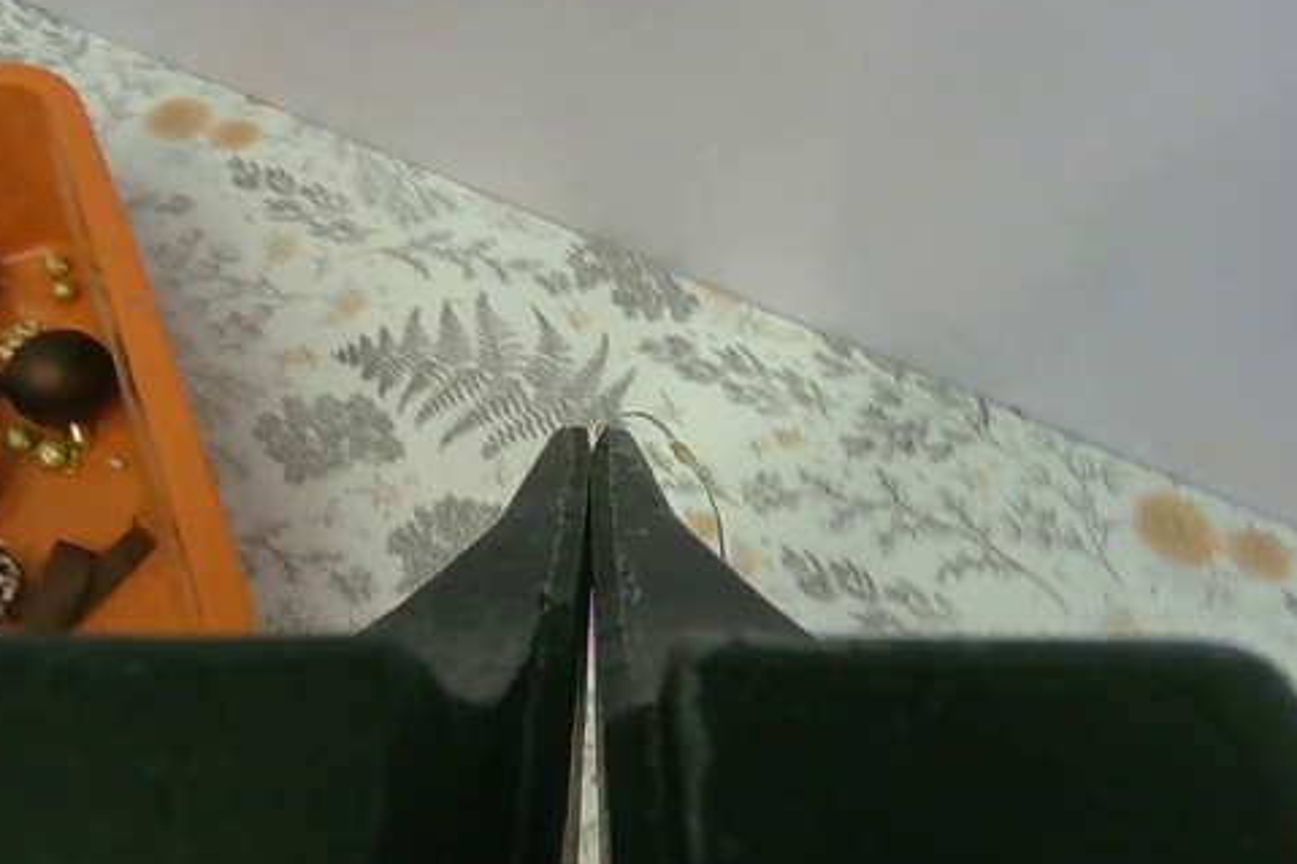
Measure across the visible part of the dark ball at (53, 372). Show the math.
Real size: about 4.4 cm
Edge pixels: (26, 345), (95, 414)
Size in pixels = sqrt((95 - 26)^2 + (414 - 345)^2) = 98 px
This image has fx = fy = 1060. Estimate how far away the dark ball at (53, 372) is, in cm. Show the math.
Distance = focal length * real size / size in pixels = 1060 * 4.4 / 98 = 47.6 cm
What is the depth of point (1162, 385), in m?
0.500
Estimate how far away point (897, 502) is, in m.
0.519
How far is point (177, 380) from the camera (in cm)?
41.3
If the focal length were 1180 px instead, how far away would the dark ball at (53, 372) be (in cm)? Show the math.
Distance = focal length * real size / size in pixels = 1180 * 4.4 / 98 = 53.0 cm
